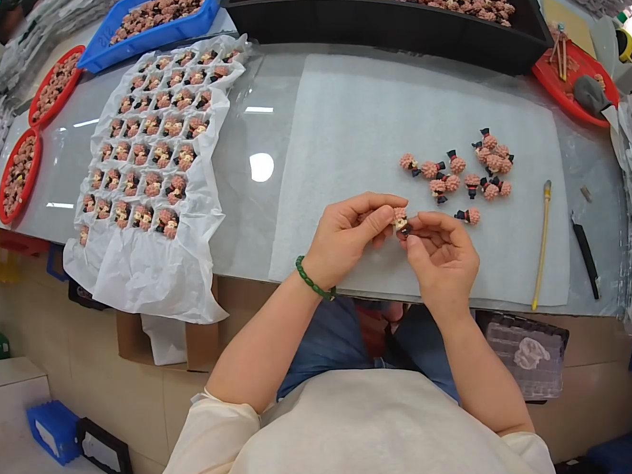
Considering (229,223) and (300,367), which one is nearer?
(229,223)

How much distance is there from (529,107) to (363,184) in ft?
1.002

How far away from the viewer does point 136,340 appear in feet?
3.240

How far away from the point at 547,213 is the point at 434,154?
0.178 metres

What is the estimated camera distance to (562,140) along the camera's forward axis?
0.318 metres

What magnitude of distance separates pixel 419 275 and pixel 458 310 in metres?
0.057

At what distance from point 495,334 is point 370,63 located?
958 mm

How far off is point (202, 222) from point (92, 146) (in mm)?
289

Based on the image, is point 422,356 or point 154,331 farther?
point 154,331

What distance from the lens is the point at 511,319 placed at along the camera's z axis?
33.33 inches

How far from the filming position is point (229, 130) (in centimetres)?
38.7

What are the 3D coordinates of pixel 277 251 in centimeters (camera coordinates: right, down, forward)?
(-4.5, 1.7, 34.5)

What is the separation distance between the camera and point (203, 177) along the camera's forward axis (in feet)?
1.132

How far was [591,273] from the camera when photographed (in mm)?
277

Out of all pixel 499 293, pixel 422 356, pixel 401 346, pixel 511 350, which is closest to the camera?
pixel 499 293

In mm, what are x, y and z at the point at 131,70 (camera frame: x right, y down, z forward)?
(-352, -315, 404)

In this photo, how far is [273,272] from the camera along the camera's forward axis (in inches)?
13.42

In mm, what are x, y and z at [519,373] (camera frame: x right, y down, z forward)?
(734, 492, 793)

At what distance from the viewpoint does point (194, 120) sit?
364mm

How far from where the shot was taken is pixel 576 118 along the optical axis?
1.066ft

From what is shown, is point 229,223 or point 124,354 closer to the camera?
point 229,223

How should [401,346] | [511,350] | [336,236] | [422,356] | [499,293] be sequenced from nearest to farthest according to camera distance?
[336,236] < [499,293] < [422,356] < [401,346] < [511,350]

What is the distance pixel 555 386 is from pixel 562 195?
2.874 ft
